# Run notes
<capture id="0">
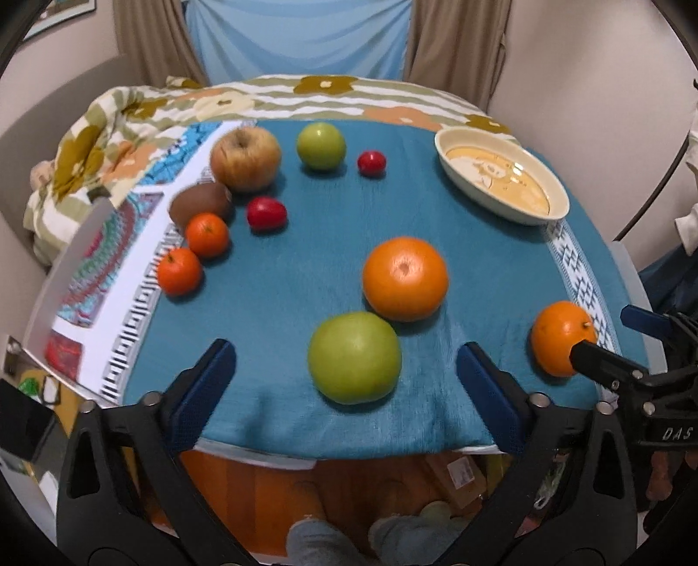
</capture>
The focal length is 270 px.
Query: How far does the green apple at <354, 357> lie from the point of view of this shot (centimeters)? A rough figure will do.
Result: 12 cm
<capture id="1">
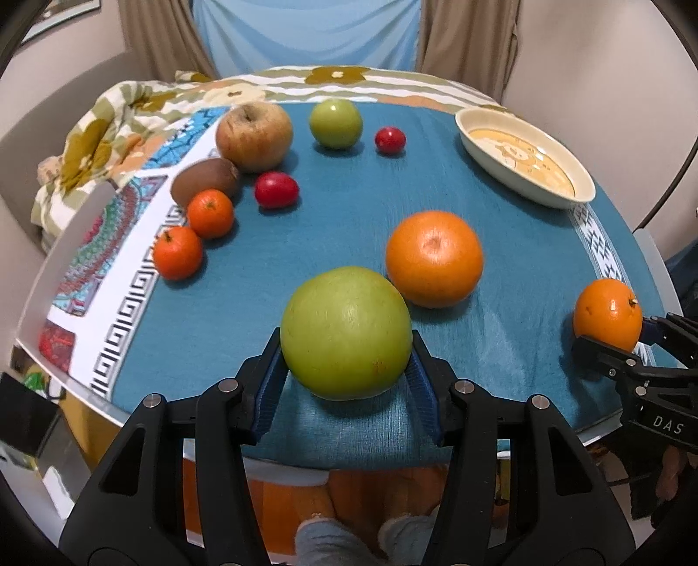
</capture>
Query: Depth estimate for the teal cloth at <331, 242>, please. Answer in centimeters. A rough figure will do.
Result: 19 cm
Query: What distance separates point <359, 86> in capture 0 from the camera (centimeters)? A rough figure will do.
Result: 97 cm
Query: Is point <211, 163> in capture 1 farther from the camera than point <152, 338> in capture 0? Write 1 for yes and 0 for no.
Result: 1
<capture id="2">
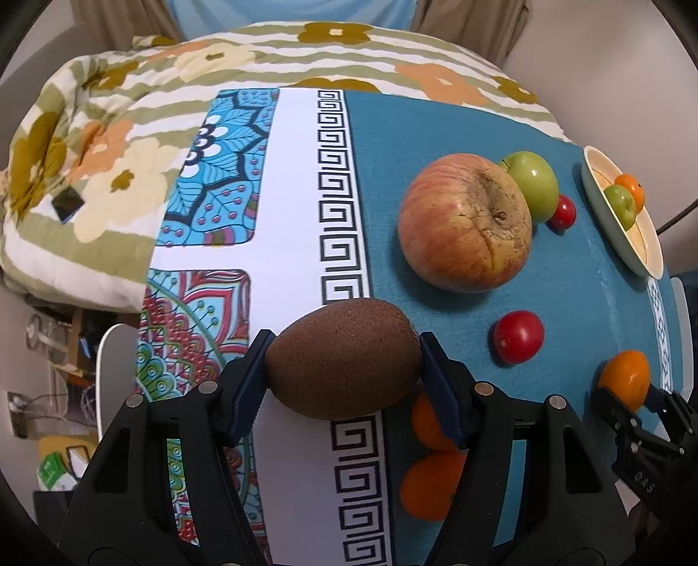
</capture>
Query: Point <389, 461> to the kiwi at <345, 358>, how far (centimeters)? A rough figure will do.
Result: 7 cm
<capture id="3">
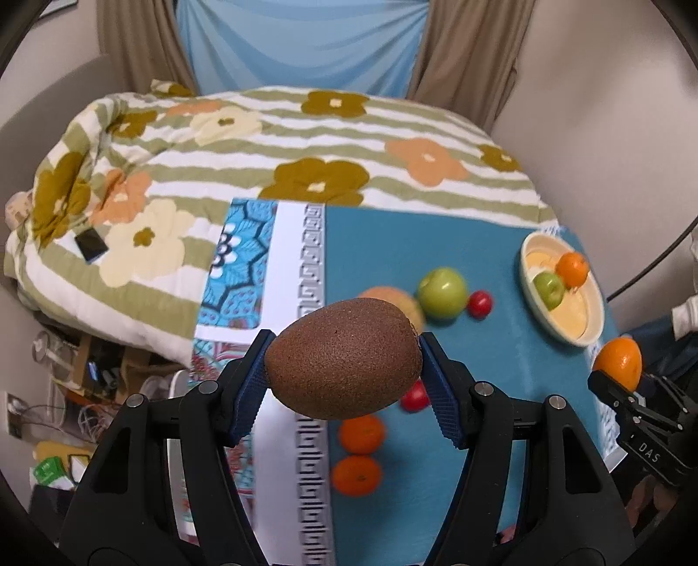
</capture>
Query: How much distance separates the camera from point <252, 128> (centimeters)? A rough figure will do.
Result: 78 cm
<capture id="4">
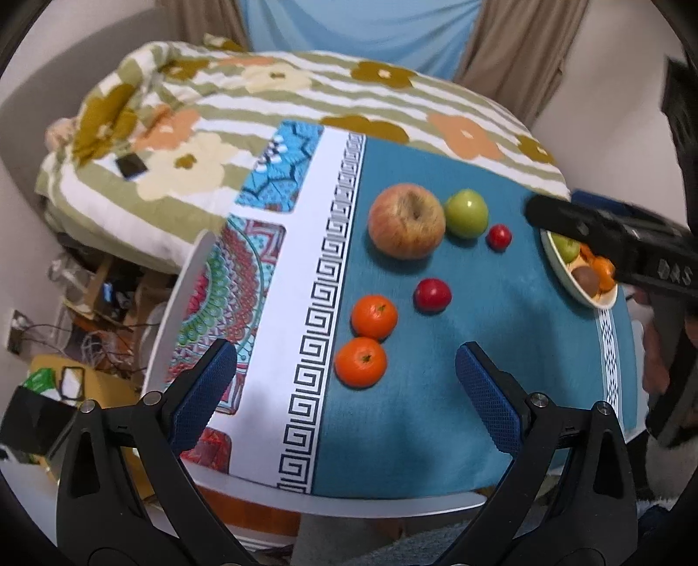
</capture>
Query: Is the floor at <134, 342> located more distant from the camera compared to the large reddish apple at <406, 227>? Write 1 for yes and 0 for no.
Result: 1
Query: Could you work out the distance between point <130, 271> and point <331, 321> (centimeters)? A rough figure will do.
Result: 84 cm
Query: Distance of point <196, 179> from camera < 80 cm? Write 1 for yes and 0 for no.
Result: 1
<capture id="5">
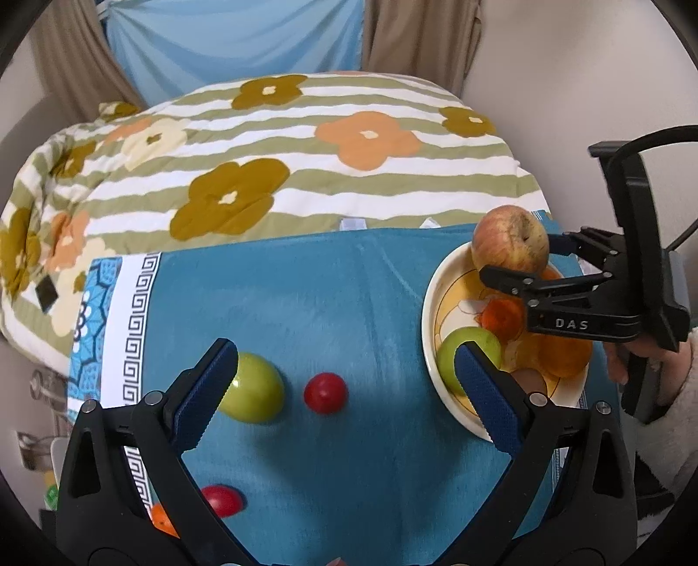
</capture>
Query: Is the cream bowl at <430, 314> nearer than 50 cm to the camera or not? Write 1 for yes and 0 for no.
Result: 1
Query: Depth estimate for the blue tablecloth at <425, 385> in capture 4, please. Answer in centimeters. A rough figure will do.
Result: 21 cm
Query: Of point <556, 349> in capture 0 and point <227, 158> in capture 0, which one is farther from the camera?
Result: point <227, 158> in capture 0
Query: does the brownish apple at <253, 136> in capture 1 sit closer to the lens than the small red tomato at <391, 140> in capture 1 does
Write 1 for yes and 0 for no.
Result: 1
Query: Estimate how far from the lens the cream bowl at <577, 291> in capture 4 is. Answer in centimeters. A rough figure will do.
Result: 25 cm
